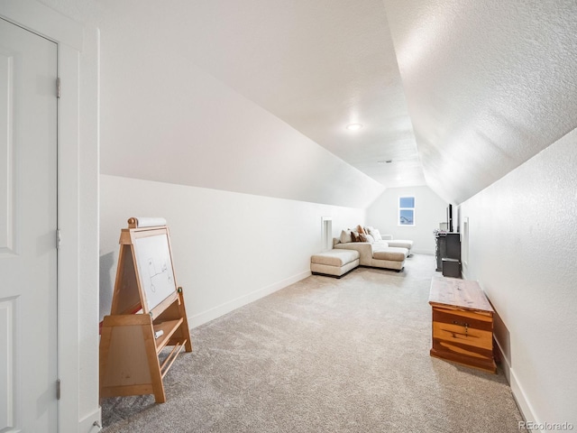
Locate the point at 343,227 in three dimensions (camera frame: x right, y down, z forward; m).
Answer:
(1.61, 0.33, 6.94)

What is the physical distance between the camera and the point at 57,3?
1221mm

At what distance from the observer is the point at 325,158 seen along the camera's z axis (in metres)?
3.94

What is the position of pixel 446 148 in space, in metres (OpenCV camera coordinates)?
(1.61, -0.69, 2.44)

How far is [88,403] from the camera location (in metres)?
1.34

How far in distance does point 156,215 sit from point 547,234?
2855mm

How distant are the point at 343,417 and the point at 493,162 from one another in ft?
6.98

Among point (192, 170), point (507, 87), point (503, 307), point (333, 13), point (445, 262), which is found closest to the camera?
point (507, 87)

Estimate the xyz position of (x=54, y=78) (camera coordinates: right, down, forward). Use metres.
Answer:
(-1.20, -0.71, 1.23)

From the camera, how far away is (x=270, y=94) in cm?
207

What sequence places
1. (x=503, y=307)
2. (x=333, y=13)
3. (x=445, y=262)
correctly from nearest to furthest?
1. (x=333, y=13)
2. (x=503, y=307)
3. (x=445, y=262)

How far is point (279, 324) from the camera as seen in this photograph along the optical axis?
276 cm

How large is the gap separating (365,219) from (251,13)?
8.58 m

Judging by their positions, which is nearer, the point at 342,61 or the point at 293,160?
the point at 342,61

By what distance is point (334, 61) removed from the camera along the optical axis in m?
1.65

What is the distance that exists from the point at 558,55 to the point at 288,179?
10.5ft

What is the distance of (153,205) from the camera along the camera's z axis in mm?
2357

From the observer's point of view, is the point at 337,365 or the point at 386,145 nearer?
the point at 337,365

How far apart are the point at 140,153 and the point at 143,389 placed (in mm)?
1747

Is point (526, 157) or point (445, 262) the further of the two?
point (445, 262)

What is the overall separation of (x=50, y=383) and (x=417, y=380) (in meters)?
2.28

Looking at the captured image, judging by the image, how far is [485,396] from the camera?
161 centimetres

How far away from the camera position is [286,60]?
1.64 meters
